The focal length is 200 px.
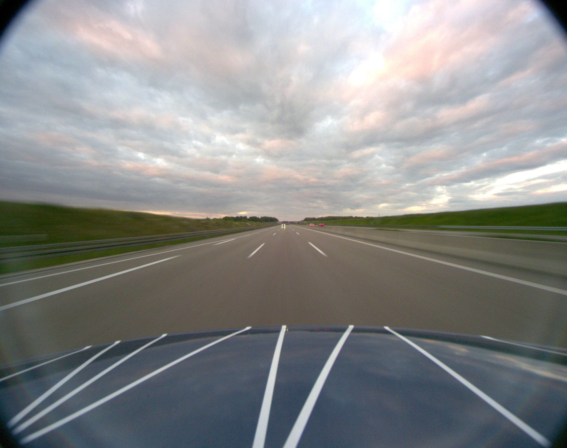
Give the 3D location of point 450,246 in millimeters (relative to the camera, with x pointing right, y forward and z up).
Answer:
(6785, 8132, -814)

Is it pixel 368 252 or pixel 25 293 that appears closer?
pixel 25 293

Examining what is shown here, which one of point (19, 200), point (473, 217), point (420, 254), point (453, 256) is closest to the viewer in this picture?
point (453, 256)

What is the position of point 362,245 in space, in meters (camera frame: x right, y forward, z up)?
(5.25, 13.47, -1.33)

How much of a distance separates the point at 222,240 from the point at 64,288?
16085 mm

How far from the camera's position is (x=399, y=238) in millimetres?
11754

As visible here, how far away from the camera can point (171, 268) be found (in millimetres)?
7956

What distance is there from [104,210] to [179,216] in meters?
12.4

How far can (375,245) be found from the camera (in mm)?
13487

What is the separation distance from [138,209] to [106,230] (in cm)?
789

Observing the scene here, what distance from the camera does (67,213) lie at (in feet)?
46.9

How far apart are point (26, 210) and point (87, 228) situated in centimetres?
294

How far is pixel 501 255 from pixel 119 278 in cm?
1229

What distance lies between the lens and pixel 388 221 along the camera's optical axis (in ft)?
192

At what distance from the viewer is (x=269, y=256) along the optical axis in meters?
10.2

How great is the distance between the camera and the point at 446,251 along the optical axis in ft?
27.4

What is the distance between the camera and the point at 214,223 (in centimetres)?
4095

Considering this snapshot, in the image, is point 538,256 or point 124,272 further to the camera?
point 124,272

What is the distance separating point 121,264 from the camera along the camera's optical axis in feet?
29.7

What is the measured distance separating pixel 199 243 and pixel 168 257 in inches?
323

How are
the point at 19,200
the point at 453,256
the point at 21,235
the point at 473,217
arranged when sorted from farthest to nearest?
1. the point at 473,217
2. the point at 19,200
3. the point at 21,235
4. the point at 453,256

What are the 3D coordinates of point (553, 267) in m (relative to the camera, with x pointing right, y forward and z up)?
(6.72, 4.98, -1.03)

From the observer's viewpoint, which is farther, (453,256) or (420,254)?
(420,254)
